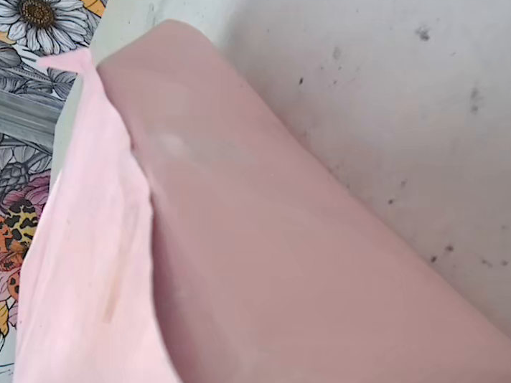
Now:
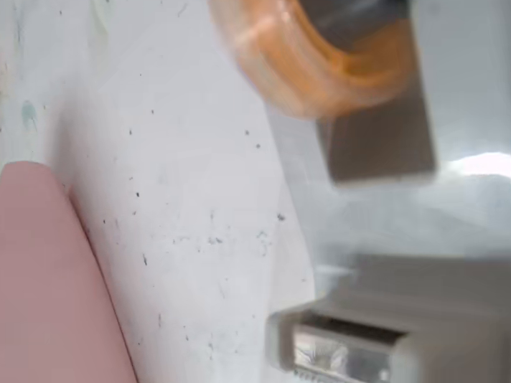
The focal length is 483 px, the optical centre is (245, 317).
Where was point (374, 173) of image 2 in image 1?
out of view
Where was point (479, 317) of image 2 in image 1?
out of view
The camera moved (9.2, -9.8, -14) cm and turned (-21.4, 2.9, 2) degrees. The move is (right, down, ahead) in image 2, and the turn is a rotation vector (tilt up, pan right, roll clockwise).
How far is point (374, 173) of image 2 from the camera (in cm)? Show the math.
Match in image 1: out of view, so can't triangulate
Depth by eye: about 8.1 cm
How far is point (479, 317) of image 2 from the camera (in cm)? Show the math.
Match in image 1: out of view, so can't triangulate
Depth by eye: about 7.4 cm
